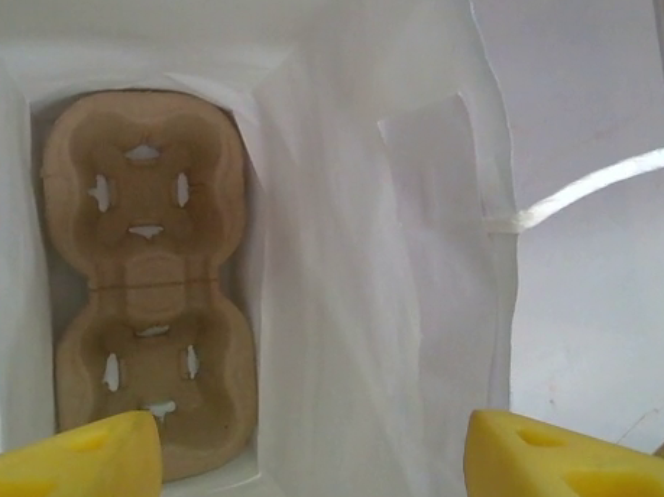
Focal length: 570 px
Measured at the fingertips, my distance to the brown cup carrier at <143, 281> is 234 millimeters.
